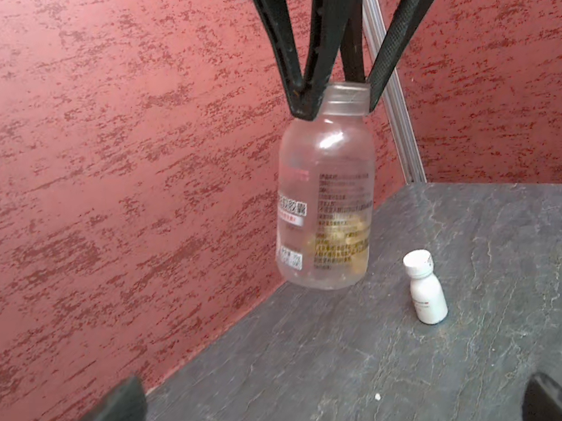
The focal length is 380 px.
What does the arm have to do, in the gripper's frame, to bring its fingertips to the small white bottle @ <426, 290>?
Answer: Right by 106mm, down by 203mm and forward by 262mm
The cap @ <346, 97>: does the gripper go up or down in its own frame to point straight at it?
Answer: Up
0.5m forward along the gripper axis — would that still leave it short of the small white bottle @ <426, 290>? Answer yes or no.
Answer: No
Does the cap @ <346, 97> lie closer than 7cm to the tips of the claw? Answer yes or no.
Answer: No
